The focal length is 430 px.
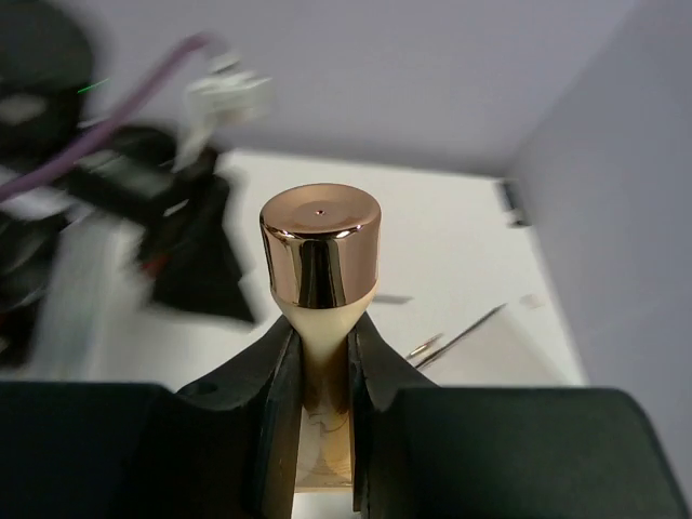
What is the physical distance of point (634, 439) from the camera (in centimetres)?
3.1

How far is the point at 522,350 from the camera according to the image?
2.088 feet

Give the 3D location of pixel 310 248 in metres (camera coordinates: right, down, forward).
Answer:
(-0.008, -0.004, 0.098)

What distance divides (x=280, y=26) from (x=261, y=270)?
338 mm

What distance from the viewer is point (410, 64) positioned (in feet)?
2.107

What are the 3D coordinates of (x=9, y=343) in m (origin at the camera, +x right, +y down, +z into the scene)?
(-0.376, 0.086, 0.466)

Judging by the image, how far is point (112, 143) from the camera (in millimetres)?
255

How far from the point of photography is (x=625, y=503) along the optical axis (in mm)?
28

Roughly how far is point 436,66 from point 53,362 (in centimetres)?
65.4

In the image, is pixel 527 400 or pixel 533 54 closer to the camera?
pixel 527 400

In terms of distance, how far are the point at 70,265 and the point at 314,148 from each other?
43.9 cm

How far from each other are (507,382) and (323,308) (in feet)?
1.887

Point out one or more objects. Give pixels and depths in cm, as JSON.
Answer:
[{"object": "beige tube", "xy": [321, 261], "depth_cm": 9.9}]

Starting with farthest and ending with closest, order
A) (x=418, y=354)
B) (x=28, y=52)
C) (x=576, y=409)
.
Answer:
1. (x=418, y=354)
2. (x=28, y=52)
3. (x=576, y=409)

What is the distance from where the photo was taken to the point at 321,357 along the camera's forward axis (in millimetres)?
115

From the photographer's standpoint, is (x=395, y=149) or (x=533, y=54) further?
(x=395, y=149)

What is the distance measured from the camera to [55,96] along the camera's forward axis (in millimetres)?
206

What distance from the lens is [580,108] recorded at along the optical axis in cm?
71.2
